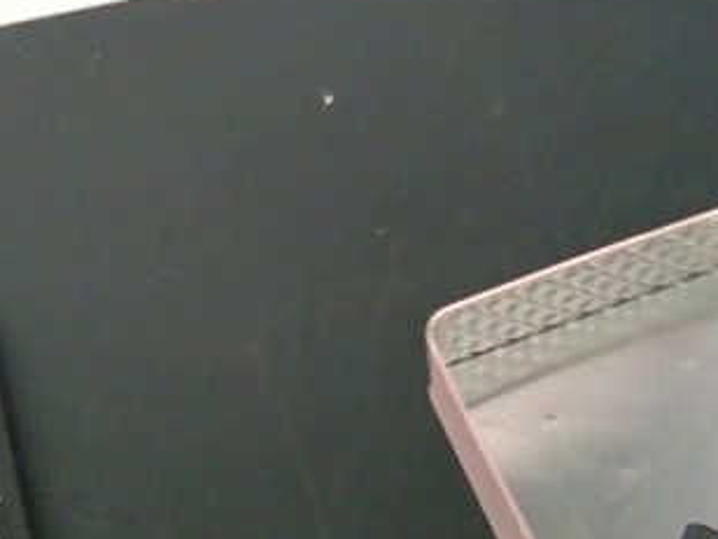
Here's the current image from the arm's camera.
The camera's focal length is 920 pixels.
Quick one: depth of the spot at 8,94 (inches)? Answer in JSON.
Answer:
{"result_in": 23.5}
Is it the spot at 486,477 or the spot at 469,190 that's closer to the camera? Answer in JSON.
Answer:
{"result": "spot at 486,477"}
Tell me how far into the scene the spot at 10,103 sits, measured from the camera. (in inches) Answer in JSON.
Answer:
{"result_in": 23.2}
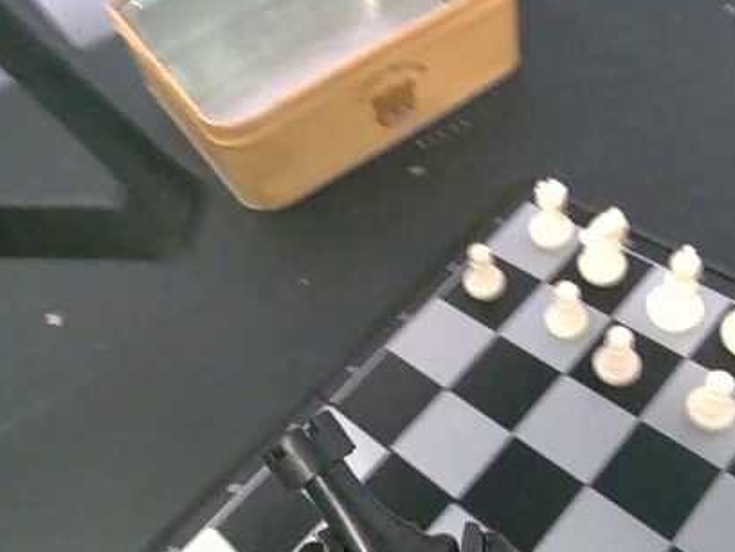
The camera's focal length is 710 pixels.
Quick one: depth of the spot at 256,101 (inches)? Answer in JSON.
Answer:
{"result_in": 17.4}
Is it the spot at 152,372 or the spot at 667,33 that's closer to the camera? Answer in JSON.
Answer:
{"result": "spot at 152,372"}
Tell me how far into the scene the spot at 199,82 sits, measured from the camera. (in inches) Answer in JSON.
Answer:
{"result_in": 18.4}
